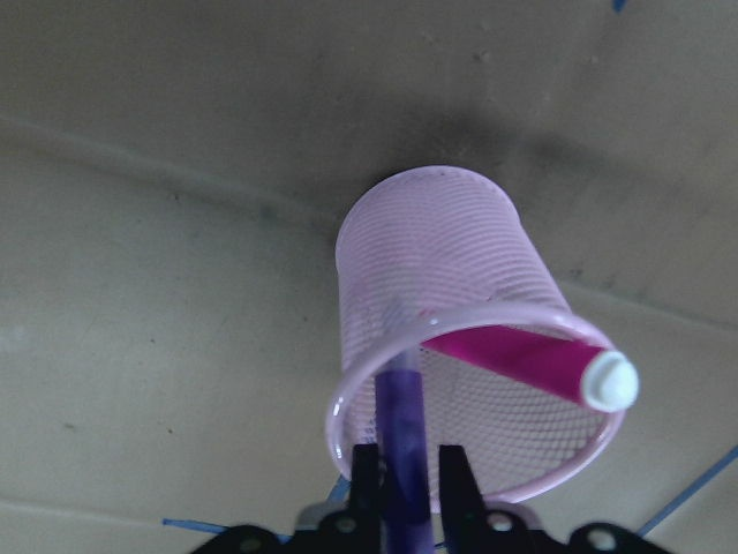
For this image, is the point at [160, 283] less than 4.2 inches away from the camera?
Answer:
no
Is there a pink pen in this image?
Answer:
yes
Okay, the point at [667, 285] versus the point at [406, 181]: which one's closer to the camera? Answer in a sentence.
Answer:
Depth-wise, of the point at [667, 285] and the point at [406, 181], the nearer is the point at [406, 181].
